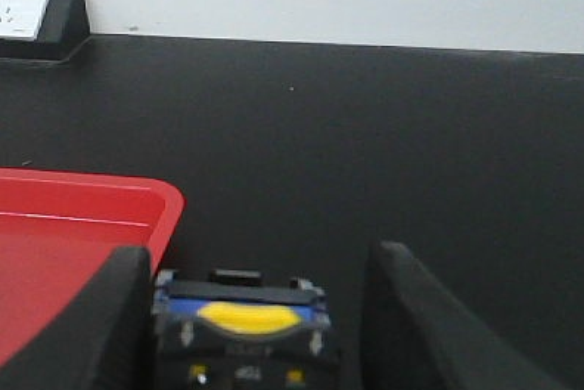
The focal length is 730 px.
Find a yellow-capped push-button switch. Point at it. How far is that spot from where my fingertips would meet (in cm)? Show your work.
Where the fingertips would meet: at (259, 299), depth ≈ 12.0 cm
Yellow-capped push-button switch: at (239, 318), depth ≈ 9.7 cm
Ahead = object depth − fingertip depth = 9.7 − 12.0 = -2.3 cm
Right of the fingertips ≈ -0.3 cm
Down from the fingertips ≈ -0.3 cm
Total distance = √(ahead² + right² + down²) = √((-2.3)² + (-0.3)² + (-0.3)²) = 2.3 cm
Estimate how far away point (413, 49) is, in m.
0.86
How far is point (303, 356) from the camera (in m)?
0.09
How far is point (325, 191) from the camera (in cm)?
61.3
